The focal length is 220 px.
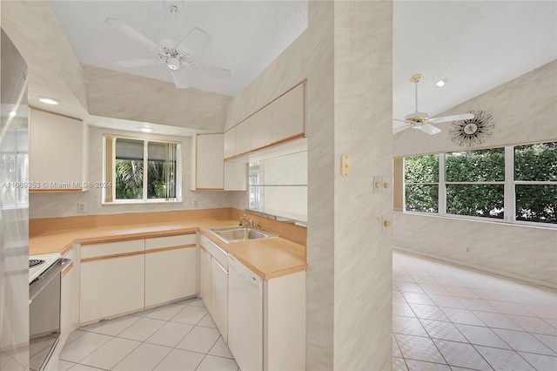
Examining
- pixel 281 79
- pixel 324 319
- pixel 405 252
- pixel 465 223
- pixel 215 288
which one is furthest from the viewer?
pixel 405 252

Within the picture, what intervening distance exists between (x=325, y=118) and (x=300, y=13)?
3.71 feet

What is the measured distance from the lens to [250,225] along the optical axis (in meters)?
2.84

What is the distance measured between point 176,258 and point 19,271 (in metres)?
2.09

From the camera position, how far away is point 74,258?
6.95 ft

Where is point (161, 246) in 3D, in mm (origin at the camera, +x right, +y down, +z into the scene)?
(-1326, 695, 2520)

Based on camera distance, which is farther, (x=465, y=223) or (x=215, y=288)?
(x=465, y=223)

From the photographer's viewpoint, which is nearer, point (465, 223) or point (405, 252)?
point (465, 223)

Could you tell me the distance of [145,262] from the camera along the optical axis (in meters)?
2.43

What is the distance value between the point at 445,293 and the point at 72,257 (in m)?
4.33

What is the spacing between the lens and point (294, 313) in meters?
1.50

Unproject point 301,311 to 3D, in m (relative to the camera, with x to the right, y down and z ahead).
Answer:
(0.16, 0.87, 1.54)

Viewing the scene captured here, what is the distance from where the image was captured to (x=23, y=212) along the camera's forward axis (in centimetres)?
65

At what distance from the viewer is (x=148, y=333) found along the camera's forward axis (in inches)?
83.7

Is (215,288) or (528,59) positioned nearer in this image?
(215,288)

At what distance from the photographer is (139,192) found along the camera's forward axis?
125 inches

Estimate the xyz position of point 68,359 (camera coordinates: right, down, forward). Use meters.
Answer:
(-1.71, 1.41, 1.81)

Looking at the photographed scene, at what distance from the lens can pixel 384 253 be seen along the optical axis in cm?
163

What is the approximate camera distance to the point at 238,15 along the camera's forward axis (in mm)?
1859

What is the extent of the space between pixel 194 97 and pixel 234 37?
1.12 m

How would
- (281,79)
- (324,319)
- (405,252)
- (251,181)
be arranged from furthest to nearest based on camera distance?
(405,252)
(251,181)
(281,79)
(324,319)

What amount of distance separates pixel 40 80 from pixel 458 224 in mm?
5830

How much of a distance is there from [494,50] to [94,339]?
5.50 m
